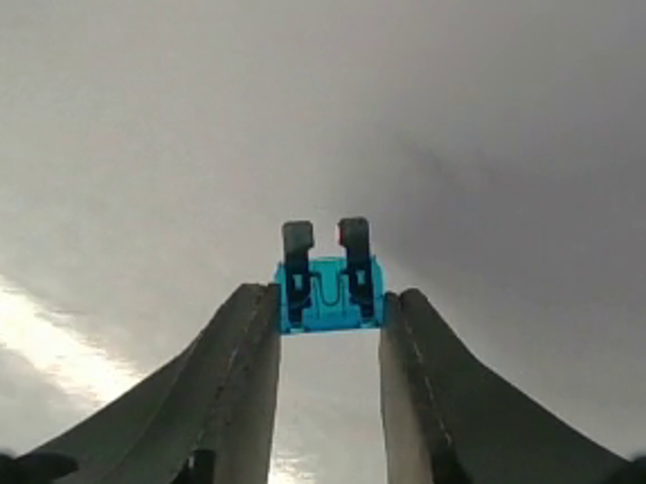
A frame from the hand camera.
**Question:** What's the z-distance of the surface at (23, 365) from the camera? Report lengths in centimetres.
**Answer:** 18.8

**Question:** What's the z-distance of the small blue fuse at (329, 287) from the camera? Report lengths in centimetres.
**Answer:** 13.8

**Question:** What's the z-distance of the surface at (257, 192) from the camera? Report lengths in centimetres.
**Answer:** 17.4

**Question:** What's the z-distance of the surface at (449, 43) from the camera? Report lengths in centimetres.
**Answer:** 16.2

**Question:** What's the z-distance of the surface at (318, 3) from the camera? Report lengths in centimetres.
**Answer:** 16.3

